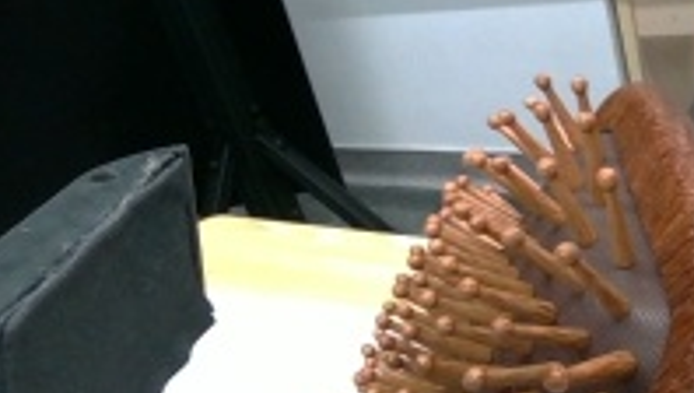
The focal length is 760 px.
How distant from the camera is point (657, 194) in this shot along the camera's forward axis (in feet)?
0.35

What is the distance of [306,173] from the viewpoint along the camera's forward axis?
1505 mm

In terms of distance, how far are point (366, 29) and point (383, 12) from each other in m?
0.07

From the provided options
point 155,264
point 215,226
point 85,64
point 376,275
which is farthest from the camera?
point 85,64

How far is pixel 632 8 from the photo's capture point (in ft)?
4.28

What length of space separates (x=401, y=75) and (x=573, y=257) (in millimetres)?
1554

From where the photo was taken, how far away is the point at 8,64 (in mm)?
1385

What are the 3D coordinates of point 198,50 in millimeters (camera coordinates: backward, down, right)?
(-1444, -270, -267)

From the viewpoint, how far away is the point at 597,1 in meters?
1.29

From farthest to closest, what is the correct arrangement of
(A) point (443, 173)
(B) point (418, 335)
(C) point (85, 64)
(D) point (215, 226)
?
1. (A) point (443, 173)
2. (C) point (85, 64)
3. (D) point (215, 226)
4. (B) point (418, 335)

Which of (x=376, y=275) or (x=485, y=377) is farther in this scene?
(x=376, y=275)

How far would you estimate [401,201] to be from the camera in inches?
67.08

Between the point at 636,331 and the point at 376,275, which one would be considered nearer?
the point at 636,331

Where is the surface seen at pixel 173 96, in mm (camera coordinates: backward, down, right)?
(-1592, -204, -340)

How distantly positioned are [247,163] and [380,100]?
349 mm

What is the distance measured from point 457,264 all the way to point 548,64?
1.39 metres

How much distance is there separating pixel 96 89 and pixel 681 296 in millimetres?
1500

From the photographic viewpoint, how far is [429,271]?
4.56 inches

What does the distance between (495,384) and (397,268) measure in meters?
0.39

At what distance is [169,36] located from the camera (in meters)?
1.52

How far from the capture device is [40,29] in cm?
141.0

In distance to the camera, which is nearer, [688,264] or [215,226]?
[688,264]

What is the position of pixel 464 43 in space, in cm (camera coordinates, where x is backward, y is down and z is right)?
(-148.9, -30.4, 23.6)
